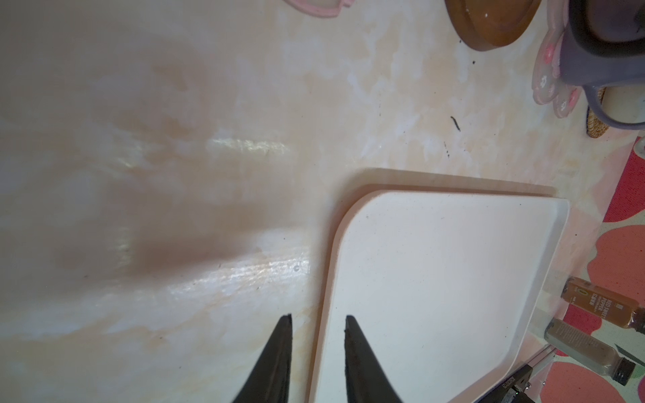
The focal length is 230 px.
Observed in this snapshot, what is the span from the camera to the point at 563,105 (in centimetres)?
24.5

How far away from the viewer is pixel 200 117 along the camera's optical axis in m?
0.093

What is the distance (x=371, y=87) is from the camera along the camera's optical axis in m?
0.128

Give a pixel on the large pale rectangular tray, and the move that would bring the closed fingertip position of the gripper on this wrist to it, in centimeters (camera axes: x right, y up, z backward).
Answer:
[453, 297], offset (13.9, -4.5, -13.6)

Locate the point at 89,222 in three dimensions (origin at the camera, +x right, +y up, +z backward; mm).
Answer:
(-86, -9, -84)

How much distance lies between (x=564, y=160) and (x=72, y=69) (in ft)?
1.482

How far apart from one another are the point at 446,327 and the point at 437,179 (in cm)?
16.2

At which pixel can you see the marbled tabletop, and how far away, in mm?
[157,157], 89 mm

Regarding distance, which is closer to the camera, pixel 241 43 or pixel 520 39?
pixel 241 43

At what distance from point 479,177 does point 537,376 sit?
64.0 cm

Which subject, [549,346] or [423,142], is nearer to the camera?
[423,142]

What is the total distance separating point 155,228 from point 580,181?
0.528 meters

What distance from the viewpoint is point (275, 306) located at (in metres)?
0.133

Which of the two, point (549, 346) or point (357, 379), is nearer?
point (357, 379)

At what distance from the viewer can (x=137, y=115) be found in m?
0.083

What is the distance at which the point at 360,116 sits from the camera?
0.424ft

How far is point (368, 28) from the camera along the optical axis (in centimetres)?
11.8

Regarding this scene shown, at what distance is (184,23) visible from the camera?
0.274 ft

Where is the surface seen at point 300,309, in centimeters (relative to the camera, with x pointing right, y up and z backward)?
(-1.1, -6.6, -14.2)
